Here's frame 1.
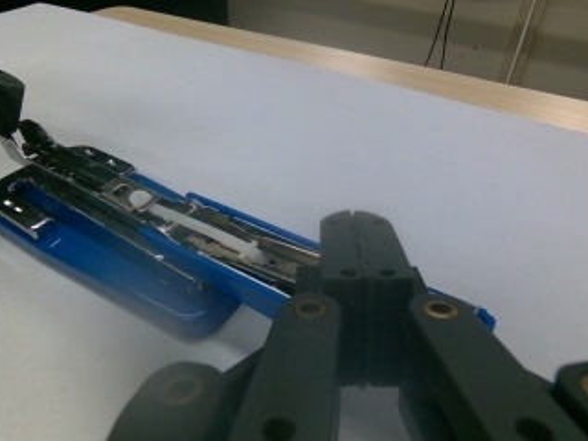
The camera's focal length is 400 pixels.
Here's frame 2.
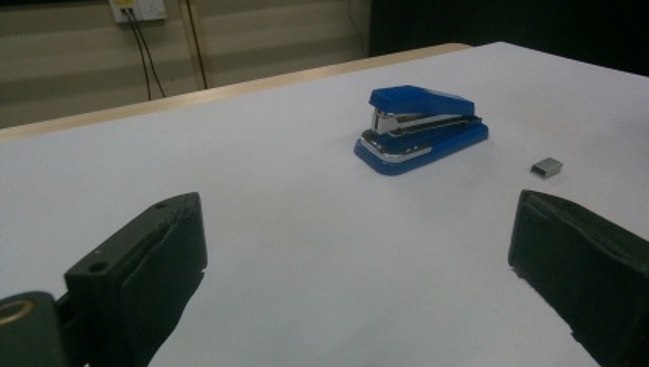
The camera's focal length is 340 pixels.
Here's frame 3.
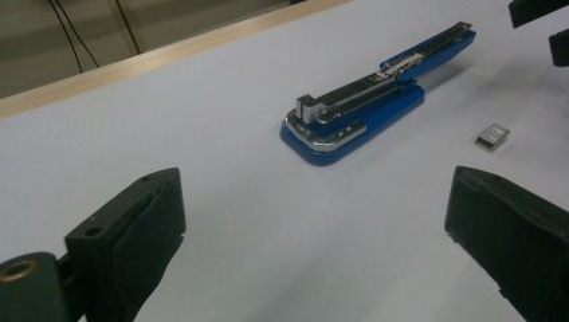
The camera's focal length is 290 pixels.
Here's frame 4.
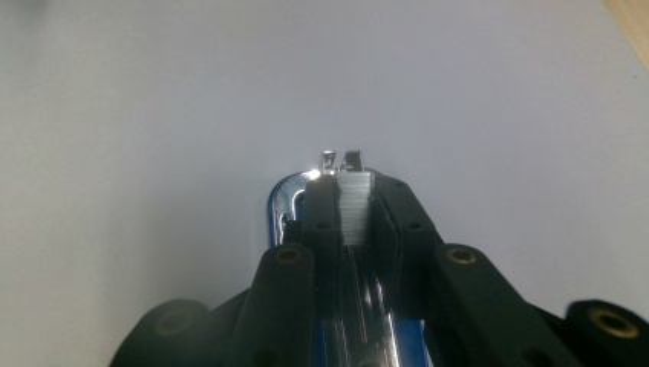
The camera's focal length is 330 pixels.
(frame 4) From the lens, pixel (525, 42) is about 0.208 m away.
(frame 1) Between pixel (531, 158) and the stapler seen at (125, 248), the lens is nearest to the stapler seen at (125, 248).
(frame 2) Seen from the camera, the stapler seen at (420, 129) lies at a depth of 0.295 m.
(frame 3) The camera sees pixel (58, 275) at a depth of 0.055 m.
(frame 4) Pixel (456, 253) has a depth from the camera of 0.071 m.
